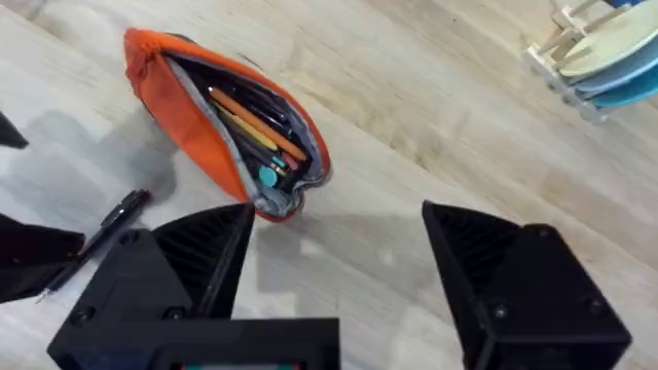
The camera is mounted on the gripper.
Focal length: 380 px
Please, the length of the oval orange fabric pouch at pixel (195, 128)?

Roughly 20.8 centimetres.

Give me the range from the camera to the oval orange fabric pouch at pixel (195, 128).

Roughly 33.9 centimetres from the viewpoint.

